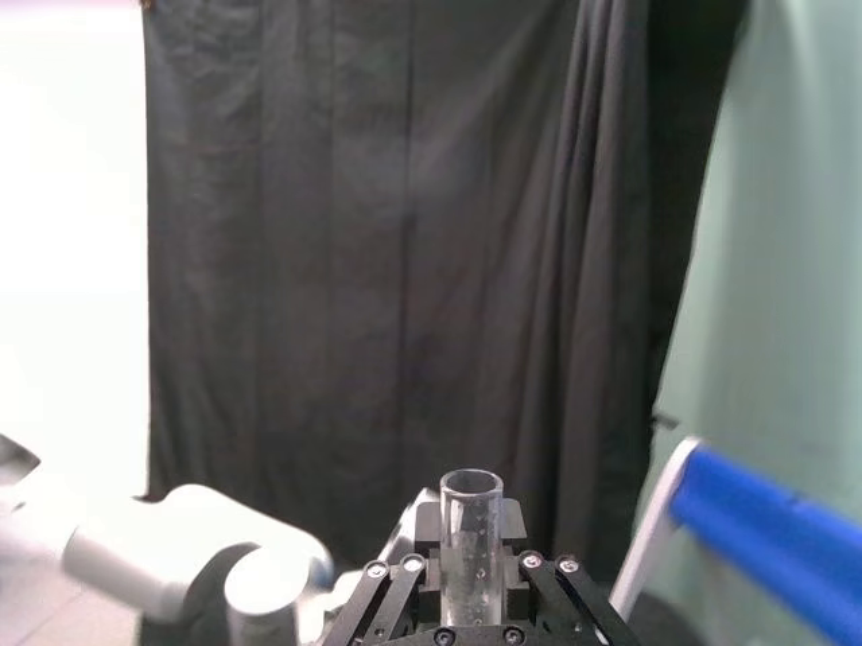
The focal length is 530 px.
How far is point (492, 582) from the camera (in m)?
0.147
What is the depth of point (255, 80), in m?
1.236
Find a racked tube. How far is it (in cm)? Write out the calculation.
Location: (477, 579)
Edge pixels: (441, 547), (500, 547)
Apparent span = 500 − 441 = 59 px
True span ≈ 1.7 cm
Depth = focal length × true span ÷ apparent span = 530 × 1.7 ÷ 59 = 15.3 cm
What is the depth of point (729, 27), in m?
1.114
